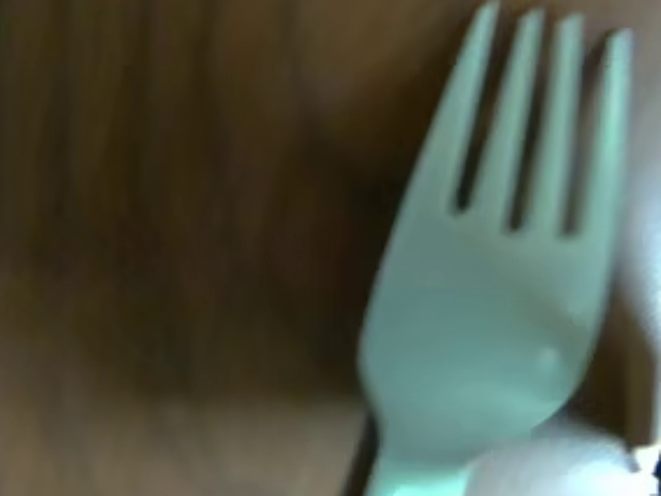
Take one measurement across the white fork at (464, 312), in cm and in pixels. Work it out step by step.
Actual span ≈ 2.5 cm
Edge pixels: (376, 289), (592, 347)
Span in pixels = sqrt((592 - 376)^2 + (347 - 289)^2) = 224 px
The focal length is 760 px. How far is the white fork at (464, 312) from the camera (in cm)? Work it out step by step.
Distance from the camera = focal length * actual span / span in pixels = 760 * 2.5 / 224 = 8.5 cm
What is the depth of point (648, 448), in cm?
10.0
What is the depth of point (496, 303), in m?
0.084
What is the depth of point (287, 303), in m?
0.099
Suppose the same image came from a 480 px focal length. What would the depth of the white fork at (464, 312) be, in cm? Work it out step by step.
Distance from the camera = focal length * actual span / span in pixels = 480 * 2.5 / 224 = 5.4 cm
